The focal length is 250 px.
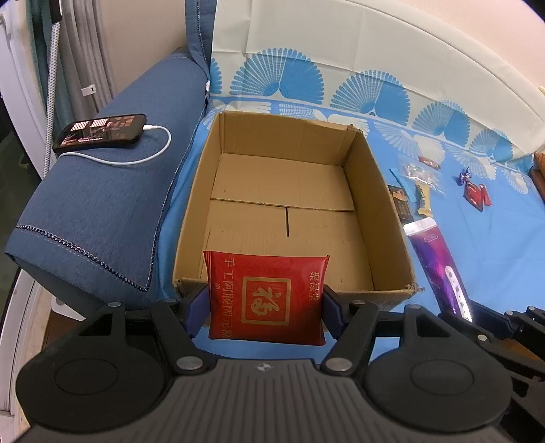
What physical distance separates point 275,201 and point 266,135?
0.139m

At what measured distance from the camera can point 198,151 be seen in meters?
0.545

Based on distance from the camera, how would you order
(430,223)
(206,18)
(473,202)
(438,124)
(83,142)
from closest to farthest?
(430,223) < (83,142) < (206,18) < (473,202) < (438,124)

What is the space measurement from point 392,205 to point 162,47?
94.0 cm

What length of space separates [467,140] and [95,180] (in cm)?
111.2

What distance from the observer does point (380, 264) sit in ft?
1.154

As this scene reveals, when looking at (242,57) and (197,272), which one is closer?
(197,272)

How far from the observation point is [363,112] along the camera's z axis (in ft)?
2.267

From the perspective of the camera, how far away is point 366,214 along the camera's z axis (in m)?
0.413

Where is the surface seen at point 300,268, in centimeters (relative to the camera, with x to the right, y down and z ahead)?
(1.8, 2.2, 13.5)

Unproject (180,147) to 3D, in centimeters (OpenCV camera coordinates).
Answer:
(-16.4, -15.3, 45.0)

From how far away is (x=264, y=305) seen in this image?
133 mm

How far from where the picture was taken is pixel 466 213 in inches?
20.50

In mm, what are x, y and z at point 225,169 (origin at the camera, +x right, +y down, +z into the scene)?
(-79, -114, 483)

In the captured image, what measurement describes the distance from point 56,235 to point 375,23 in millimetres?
849

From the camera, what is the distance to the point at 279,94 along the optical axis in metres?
0.667

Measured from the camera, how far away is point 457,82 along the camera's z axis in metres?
0.560

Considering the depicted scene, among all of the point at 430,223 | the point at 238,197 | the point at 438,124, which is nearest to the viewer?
the point at 430,223

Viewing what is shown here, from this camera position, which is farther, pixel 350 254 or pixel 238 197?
pixel 238 197

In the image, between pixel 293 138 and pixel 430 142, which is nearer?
pixel 293 138

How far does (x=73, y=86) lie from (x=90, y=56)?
179 millimetres

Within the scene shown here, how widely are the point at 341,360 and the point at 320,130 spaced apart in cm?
46.6

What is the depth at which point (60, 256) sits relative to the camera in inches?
8.35
